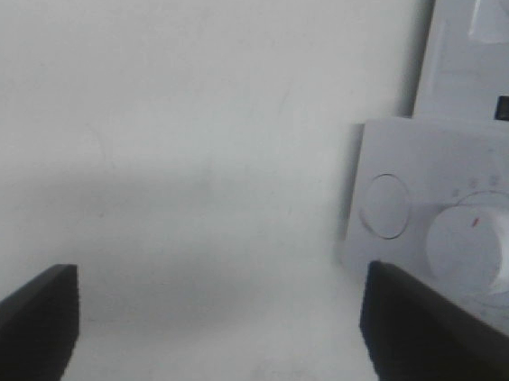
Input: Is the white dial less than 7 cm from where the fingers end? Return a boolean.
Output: false
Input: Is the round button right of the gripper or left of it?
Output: right
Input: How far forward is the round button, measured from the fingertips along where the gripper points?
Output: 12.9 cm
